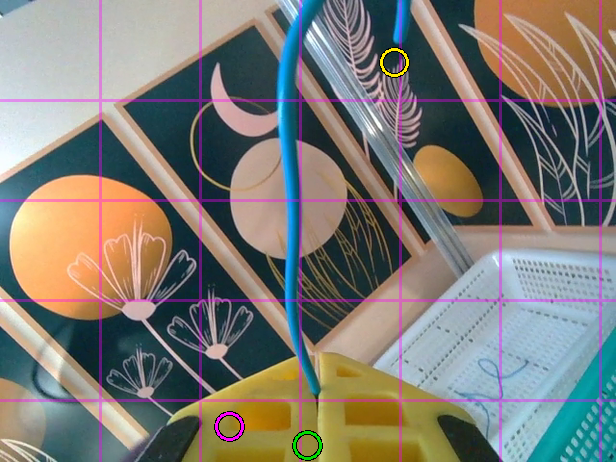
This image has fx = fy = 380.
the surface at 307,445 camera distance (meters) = 0.057
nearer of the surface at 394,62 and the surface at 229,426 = surface at 229,426
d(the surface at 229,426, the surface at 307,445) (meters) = 0.015
